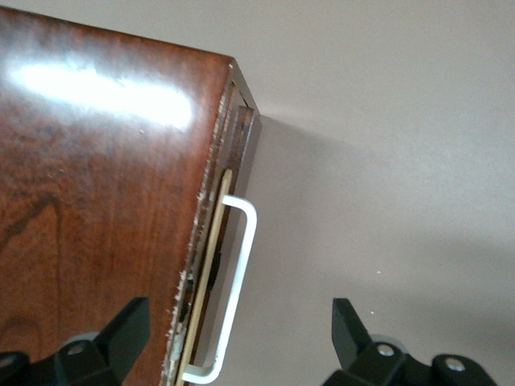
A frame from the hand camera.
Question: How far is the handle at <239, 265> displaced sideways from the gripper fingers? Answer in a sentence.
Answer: Measured sideways from the fingers, the position of the handle at <239, 265> is 0.7cm left.

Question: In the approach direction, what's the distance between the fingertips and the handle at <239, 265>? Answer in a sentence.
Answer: In the pointing direction, the distance still to close between the jaws and the handle at <239, 265> is 9.2cm.

